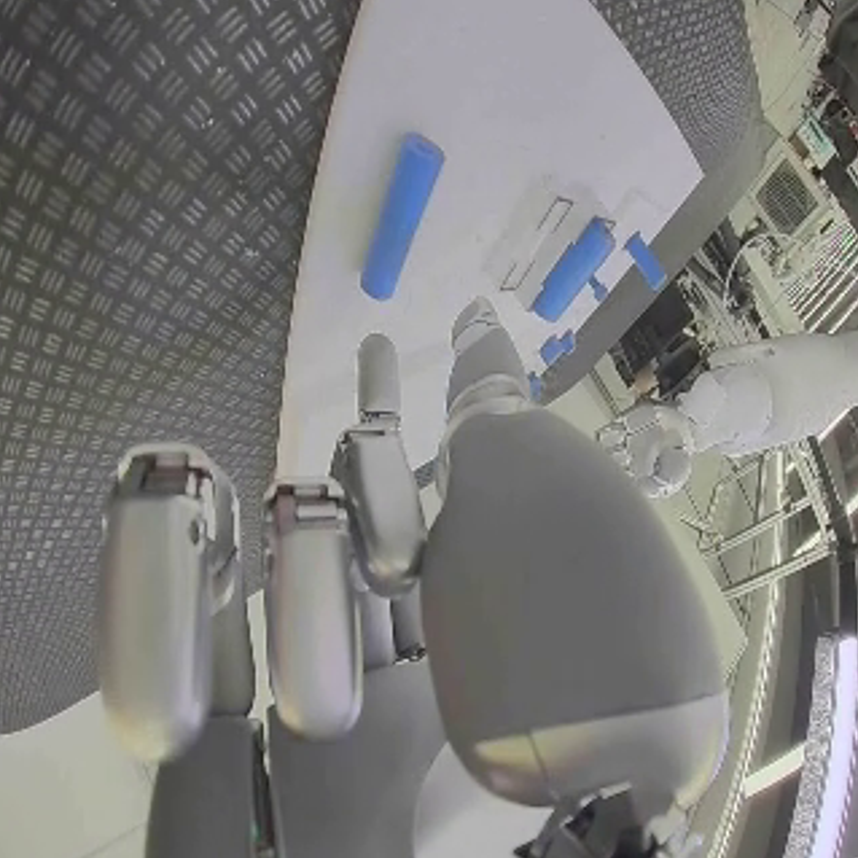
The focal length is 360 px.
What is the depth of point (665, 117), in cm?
16.9
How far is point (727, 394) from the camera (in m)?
0.351
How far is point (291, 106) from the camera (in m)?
0.075
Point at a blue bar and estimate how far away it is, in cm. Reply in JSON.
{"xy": [418, 162], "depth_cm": 9.6}
